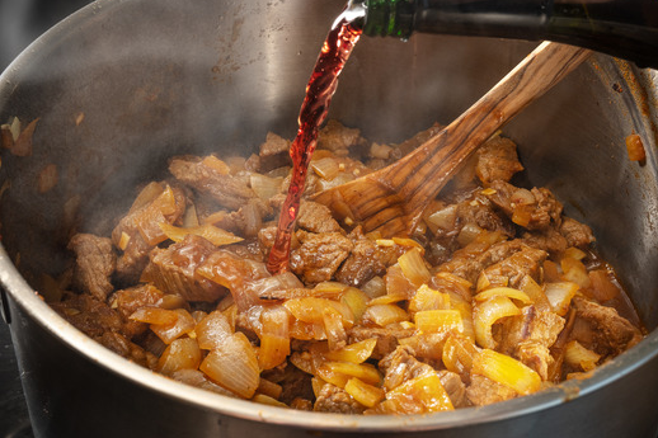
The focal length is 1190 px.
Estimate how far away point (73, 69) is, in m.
0.433
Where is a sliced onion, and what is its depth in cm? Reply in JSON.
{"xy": [233, 365], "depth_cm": 38.2}
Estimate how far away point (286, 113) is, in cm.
51.0
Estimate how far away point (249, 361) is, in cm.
38.5
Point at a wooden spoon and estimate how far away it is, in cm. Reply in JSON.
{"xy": [447, 149], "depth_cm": 44.6}
